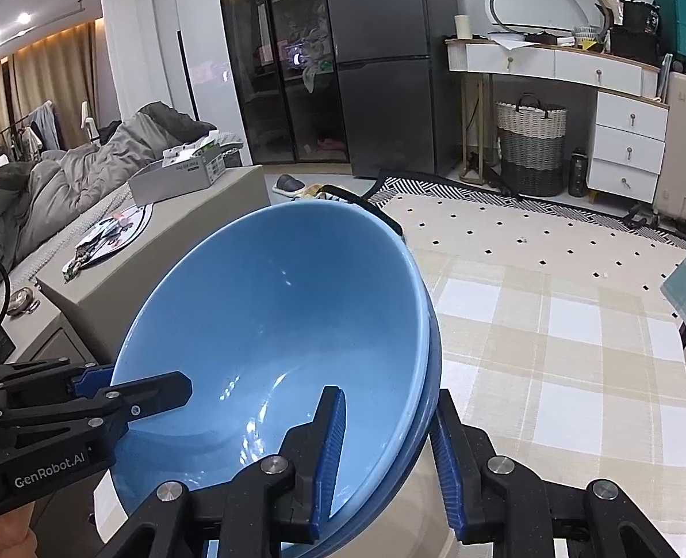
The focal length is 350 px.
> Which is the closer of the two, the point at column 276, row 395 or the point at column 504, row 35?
point at column 276, row 395
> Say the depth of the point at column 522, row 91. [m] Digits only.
1.46
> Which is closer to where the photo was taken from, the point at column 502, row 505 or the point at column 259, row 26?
point at column 502, row 505
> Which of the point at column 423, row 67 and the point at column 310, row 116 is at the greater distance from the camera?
point at column 310, row 116
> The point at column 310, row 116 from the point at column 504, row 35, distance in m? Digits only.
1.15
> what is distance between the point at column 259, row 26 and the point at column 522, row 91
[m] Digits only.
1.52
